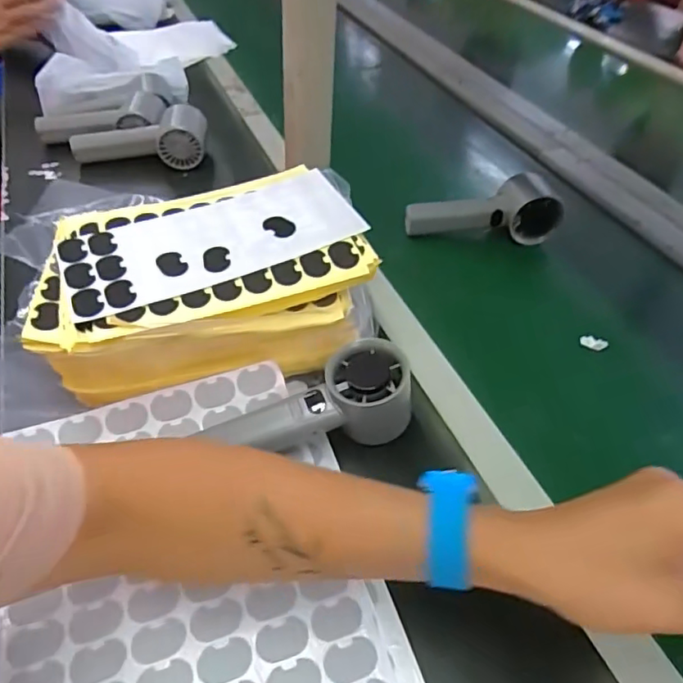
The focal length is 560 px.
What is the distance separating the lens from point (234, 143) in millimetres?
725

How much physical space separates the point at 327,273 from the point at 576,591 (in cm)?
24.8

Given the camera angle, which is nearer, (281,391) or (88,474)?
(88,474)

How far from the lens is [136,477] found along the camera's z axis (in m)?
0.27

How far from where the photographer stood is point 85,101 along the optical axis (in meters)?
0.74

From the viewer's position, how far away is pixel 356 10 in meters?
1.24

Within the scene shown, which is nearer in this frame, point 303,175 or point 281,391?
point 281,391

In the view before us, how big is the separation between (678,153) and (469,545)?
1.06 metres

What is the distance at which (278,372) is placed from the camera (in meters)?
0.41

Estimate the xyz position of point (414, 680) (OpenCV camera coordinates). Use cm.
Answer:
(3.9, 18.3, 30.2)

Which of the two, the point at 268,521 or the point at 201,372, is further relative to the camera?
the point at 201,372

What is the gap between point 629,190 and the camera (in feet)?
2.25

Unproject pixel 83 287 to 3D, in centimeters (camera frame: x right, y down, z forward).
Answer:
(-18.1, -3.8, 39.5)

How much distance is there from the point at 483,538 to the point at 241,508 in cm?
11.5

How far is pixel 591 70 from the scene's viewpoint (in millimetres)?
1367

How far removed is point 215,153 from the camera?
0.72 metres

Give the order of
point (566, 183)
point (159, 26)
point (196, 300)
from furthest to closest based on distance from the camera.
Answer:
point (159, 26) > point (566, 183) > point (196, 300)

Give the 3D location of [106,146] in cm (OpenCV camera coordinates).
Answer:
(-28.7, -23.9, 68.8)

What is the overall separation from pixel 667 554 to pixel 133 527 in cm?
24.0

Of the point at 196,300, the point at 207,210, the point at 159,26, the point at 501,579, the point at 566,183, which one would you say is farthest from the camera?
the point at 159,26

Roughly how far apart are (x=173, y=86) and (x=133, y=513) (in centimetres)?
70.8

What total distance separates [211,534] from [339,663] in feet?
0.35

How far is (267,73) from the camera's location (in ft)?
4.66
